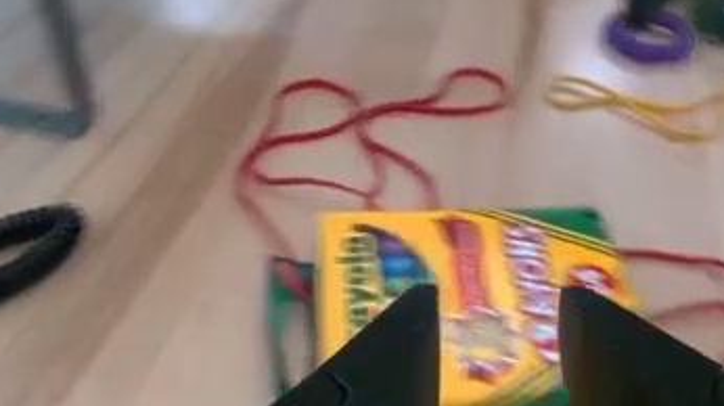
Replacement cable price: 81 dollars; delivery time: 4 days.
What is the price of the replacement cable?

The replacement cable costs 81 dollars.

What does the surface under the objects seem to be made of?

It seems to be made of light-coloured wood.

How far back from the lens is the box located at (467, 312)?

About 195 millimetres from the camera.

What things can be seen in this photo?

There is a yellow and green crayon box, a red string, a yellow looped cord, a black coiled item, a purple ring, part of a grey frame and dark gripper fingers on a wooden surface.

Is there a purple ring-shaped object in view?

Yes, near the top right.

